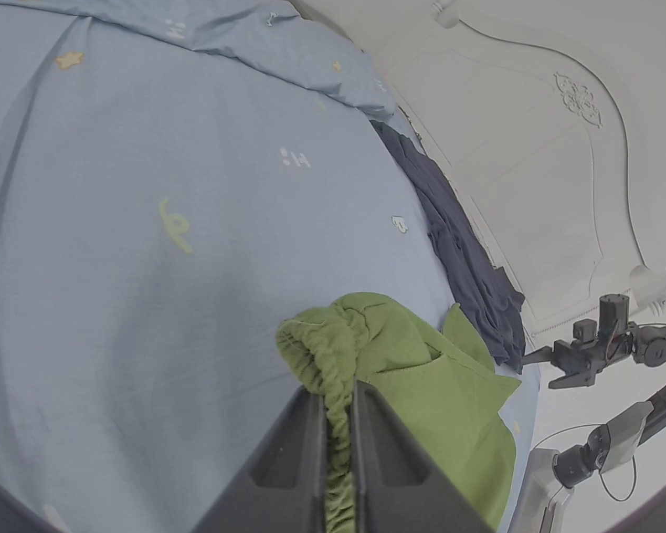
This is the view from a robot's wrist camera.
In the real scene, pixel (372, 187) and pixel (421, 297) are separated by 0.210 metres, point to point.
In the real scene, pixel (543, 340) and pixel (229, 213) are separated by 1.015 metres, point to point.
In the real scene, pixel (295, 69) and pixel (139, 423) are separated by 0.583 metres, point to point.
